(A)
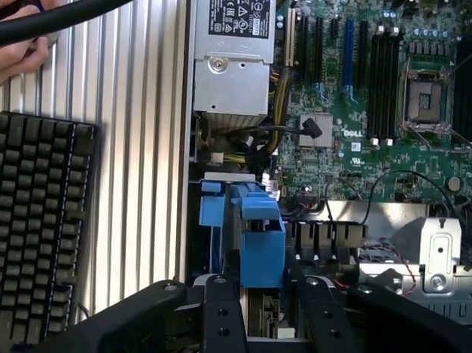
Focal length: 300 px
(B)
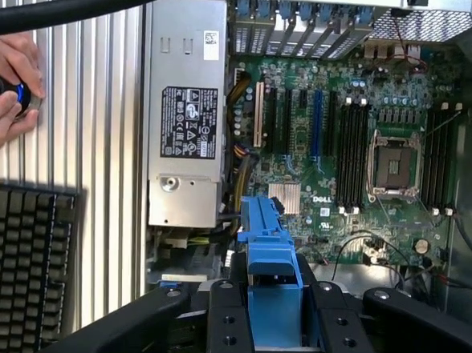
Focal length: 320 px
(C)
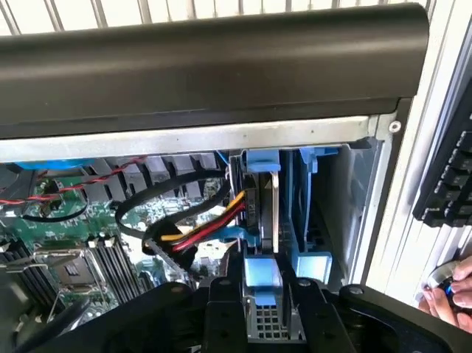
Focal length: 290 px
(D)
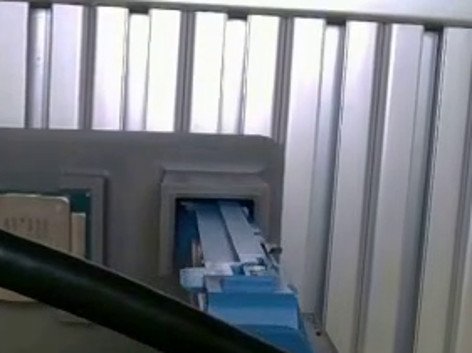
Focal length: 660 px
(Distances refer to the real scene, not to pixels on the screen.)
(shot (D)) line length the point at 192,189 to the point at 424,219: 4.3 inches
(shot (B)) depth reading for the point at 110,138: 18.1 inches
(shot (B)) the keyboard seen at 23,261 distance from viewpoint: 17.1 inches
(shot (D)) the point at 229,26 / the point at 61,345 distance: 5.8 inches
